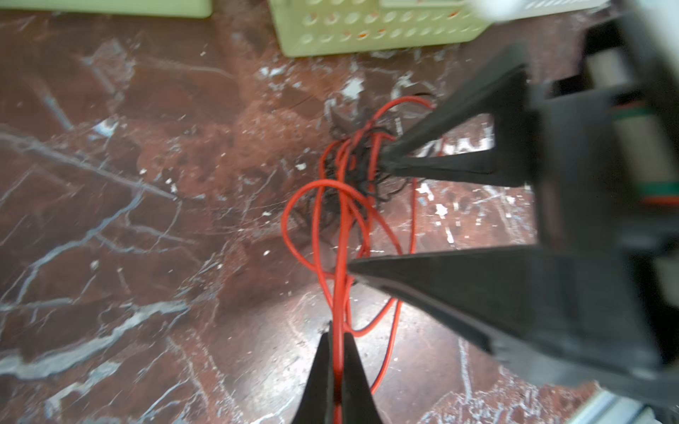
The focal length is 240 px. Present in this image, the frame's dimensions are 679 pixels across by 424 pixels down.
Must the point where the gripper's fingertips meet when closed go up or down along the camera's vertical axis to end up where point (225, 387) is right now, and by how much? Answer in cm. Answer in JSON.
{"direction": "down", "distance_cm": 5.6}

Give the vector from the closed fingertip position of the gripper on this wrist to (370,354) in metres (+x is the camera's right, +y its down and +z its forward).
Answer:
(0.025, 0.051, 0.088)

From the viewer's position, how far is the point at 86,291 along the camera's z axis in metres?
0.14

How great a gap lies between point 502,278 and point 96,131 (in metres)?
0.22

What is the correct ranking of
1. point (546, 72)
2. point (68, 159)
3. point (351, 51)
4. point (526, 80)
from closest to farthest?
point (526, 80) < point (68, 159) < point (351, 51) < point (546, 72)

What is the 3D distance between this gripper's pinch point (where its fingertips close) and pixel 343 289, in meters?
0.02

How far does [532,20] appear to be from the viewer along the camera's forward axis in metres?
0.27

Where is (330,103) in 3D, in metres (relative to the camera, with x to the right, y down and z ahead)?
(-0.006, -0.082, 0.193)

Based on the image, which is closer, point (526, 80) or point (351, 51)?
point (526, 80)

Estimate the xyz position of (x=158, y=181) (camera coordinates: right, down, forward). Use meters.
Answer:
(-0.117, -0.018, 0.155)

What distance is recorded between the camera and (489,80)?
0.321ft

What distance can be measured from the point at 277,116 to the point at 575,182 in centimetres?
17.1

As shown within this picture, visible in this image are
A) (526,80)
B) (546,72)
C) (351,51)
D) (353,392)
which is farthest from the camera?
(546,72)

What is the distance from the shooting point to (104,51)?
15.4 centimetres

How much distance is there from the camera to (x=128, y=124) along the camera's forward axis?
153 millimetres

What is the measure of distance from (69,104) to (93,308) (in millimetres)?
118

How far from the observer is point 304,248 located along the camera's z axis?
0.18 metres

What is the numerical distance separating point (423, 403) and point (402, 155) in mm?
184

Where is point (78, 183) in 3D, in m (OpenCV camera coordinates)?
(-0.157, -0.016, 0.143)

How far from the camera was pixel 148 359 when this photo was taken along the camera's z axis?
14.4 cm

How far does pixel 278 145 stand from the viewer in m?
0.18

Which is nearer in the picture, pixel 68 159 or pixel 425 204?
pixel 68 159

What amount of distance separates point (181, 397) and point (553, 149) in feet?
0.71

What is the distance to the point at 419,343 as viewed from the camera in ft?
0.64

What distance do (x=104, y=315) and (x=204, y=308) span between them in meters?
0.05

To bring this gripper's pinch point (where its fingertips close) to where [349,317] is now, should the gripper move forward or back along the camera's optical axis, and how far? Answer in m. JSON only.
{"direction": "forward", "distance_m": 0.084}
